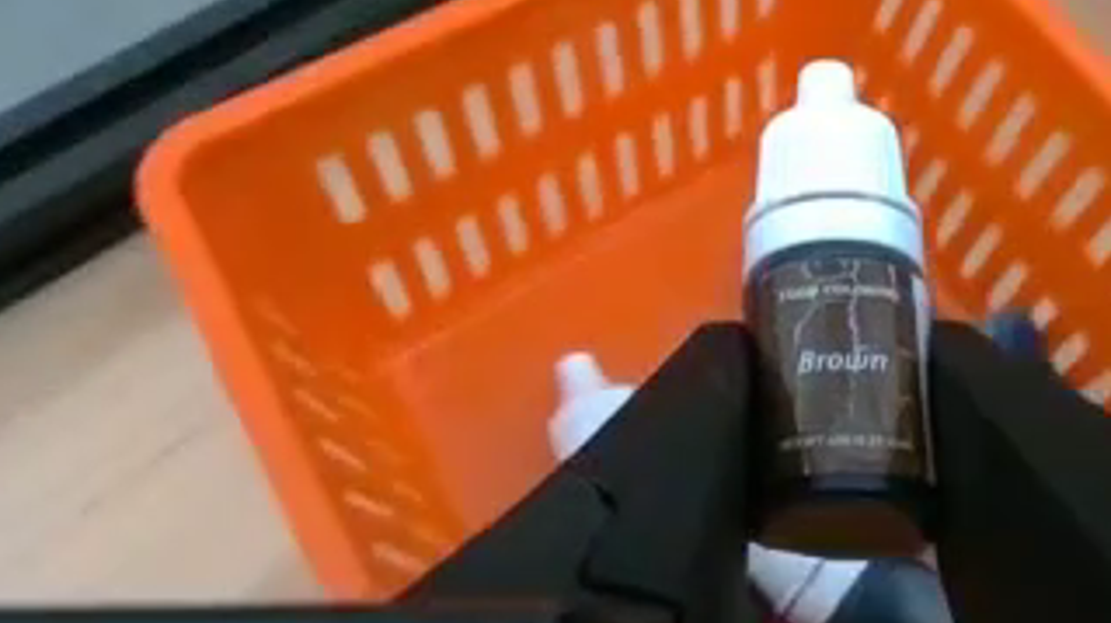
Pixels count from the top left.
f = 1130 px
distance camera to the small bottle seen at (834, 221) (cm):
10
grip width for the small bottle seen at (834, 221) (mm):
17
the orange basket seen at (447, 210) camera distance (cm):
16
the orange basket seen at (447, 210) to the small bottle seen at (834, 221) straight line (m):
0.08
